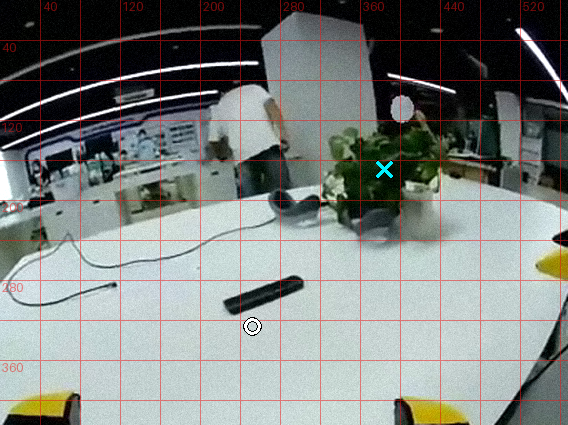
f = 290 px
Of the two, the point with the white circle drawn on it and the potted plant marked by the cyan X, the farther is the potted plant marked by the cyan X.
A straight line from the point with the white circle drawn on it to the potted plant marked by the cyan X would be 0.514 m long.
